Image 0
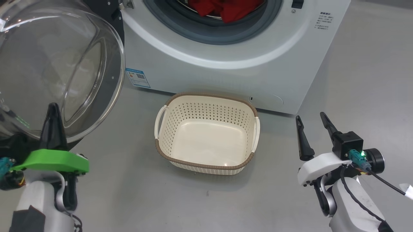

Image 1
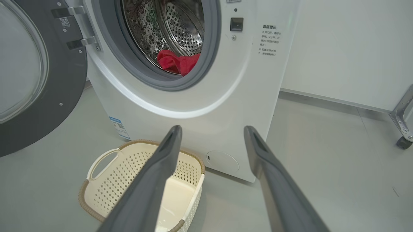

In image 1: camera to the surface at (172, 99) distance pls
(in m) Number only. 0.430
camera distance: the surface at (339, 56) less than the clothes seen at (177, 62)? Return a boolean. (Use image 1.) False
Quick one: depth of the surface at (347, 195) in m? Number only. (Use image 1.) 0.470
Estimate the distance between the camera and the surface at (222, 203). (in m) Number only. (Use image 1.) 0.462
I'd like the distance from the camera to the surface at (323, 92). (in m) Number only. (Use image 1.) 0.777
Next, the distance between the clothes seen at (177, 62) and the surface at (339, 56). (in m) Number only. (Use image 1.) 0.699
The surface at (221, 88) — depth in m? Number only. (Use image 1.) 0.344
